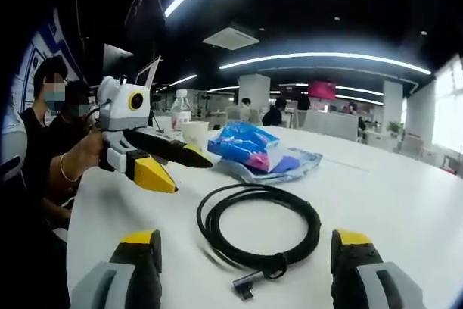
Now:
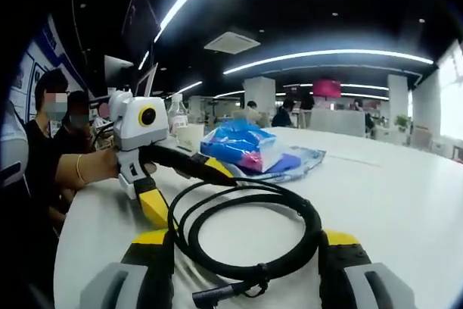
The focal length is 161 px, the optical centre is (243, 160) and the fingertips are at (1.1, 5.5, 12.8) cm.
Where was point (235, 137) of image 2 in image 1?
[241, 137]
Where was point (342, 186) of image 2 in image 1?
[337, 188]
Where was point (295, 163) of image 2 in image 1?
[294, 165]
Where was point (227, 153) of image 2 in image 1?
[234, 152]
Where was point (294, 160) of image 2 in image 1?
[293, 162]
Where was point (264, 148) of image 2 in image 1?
[270, 150]
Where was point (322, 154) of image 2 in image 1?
[319, 157]
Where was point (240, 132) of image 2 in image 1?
[245, 133]
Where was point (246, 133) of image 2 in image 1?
[252, 134]
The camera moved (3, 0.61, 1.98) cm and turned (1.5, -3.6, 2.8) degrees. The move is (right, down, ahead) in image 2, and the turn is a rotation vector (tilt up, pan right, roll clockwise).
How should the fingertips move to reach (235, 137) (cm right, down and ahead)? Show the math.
Match in image 1: (241, 137)
Lens distortion: small
Corrected for the turn = (241, 137) rotated by (-1.5, 3.6, -2.8) degrees = (250, 141)
Parallax in x = 250 - 235 = 15 px
Pixels from centre = 250 - 243 = 7 px
Depth = (focal length * move right - pixels from centre * move ahead) / parallax = (161 * 3 - 7 * 1.98) / 15 = (483 - 13.86) / 15 = 469.14 / 15 = 31.3 cm
Right of the camera = (x - centre x) * depth / focal length = (235 - 243) * 31.3 / 161 = -1.6 cm
Down from the camera = (y - centre y) * depth / focal length = (137 - 160) * 31.3 / 161 = -4.5 cm
From the fingertips = (right, down, depth) - fingertips = (-1.6, -4.5, 31.3) - (1.1, 5.5, 12.8) = (-2.7, -10.0, 18.5) cm
Between the fingers? no
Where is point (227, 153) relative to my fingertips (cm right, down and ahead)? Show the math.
Match in image 1: (234, 152)
Lens distortion: small
Corrected for the turn = (234, 152) rotated by (-1.5, 3.6, -2.8) degrees = (244, 156)
Parallax in x = 244 - 227 = 17 px
Pixels from centre = 244 - 243 = 1 px
Depth = (focal length * move right - pixels from centre * move ahead) / parallax = (161 * 3 - 1 * 1.98) / 17 = (483 - 1.98) / 17 = 481.02 / 17 = 28.3 cm
Right of the camera = (x - centre x) * depth / focal length = (227 - 243) * 28.3 / 161 = -2.8 cm
Down from the camera = (y - centre y) * depth / focal length = (153 - 160) * 28.3 / 161 = -1.2 cm
From the fingertips = (right, down, depth) - fingertips = (-2.8, -1.2, 28.3) - (1.1, 5.5, 12.8) = (-3.9, -6.7, 15.5) cm
Between the fingers? no
